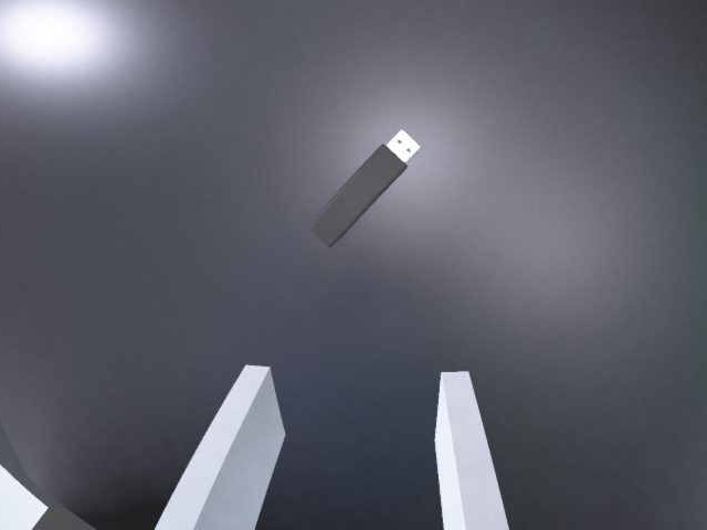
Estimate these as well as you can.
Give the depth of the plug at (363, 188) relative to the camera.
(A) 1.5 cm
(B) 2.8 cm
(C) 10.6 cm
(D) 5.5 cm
C
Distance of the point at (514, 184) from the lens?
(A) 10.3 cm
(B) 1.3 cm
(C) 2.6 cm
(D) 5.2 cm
A
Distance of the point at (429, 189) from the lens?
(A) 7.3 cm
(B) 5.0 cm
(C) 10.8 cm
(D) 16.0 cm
C
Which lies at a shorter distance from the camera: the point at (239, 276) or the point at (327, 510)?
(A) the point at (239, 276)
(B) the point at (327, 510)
A
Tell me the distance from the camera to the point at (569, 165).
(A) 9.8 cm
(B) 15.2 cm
A
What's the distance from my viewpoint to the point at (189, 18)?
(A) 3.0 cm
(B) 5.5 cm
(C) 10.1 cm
C
